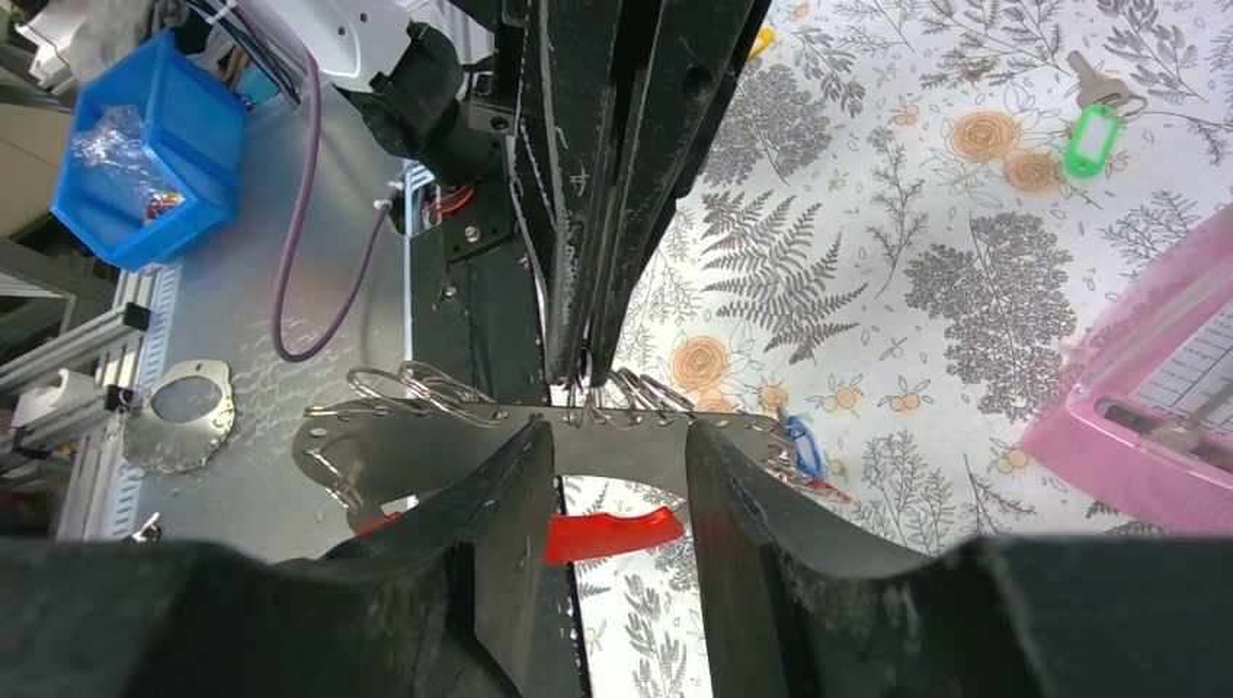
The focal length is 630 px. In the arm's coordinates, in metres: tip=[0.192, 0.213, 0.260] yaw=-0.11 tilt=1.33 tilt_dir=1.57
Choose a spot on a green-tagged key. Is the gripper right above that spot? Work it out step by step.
Green-tagged key: pixel (1098, 124)
Spot straight below the gripper: (797, 556)
Gap right in the image: about 0.209 m
Gap up in the image: about 0.237 m
Image right, in the arm's axes = (cos(yaw), sin(yaw)) = (cos(-0.11), sin(-0.11)) = (0.994, -0.110)
Image up, in the arm's axes = (-sin(yaw), cos(yaw)) = (0.110, 0.994)
Move = gap right * image right + gap up * image up = 0.209 * (0.994, -0.110) + 0.237 * (0.110, 0.994) = (0.234, 0.213) m
Target = tip + move = (0.192, 0.213) + (0.234, 0.213) = (0.426, 0.426) m
Distance to move = sqrt(0.234^2 + 0.213^2) = 0.316 m
Lined up (within 0.02 m)? 0.316 >= 0.02, so no
